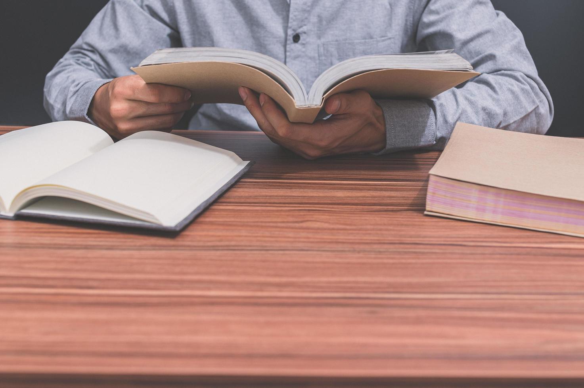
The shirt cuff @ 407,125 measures 0.067 m across.
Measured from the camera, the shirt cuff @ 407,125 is 0.905 m away.
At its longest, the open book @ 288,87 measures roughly 0.395 m.
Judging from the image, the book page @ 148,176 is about 0.247 m long.
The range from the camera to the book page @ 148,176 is 0.702 m.
